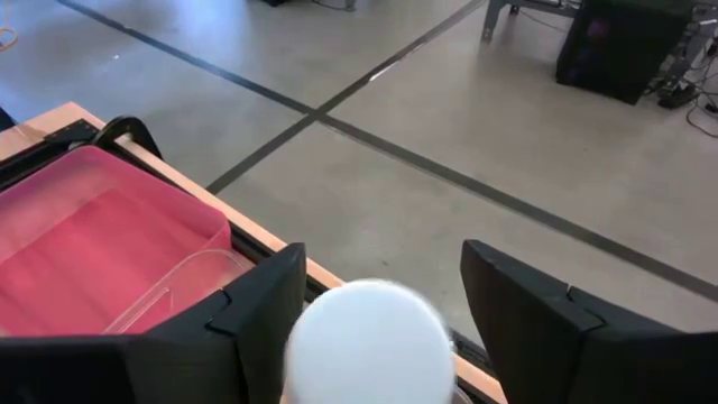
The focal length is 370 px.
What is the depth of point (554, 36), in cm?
269.3
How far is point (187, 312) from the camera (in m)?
0.07
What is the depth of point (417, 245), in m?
1.48
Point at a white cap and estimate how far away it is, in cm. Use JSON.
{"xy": [370, 347], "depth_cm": 6.2}
